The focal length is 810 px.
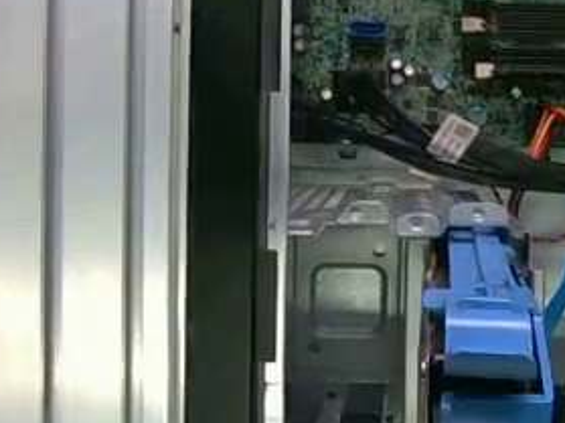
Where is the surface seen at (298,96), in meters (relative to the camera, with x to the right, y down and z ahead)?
(0.008, -0.053, 0.368)

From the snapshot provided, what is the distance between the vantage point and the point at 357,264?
1.304 feet

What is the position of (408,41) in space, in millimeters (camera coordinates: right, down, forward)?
(58, -79, 365)

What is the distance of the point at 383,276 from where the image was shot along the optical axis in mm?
396

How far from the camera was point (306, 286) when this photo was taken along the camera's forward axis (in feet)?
1.32

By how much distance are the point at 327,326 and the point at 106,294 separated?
4.32 inches

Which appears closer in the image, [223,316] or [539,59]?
[223,316]

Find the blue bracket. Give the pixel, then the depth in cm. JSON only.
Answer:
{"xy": [491, 383], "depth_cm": 14.4}

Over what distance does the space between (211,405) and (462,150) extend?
13.4 cm

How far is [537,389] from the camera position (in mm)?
145

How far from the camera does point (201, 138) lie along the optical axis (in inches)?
8.86

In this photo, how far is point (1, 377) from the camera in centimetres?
43.3

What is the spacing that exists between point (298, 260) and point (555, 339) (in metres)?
0.13

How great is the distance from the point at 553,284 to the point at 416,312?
0.378ft

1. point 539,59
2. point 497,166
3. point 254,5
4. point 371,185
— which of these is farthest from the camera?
point 371,185

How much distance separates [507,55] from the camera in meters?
0.35

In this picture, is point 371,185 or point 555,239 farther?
point 371,185

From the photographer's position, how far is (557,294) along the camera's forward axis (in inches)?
12.56
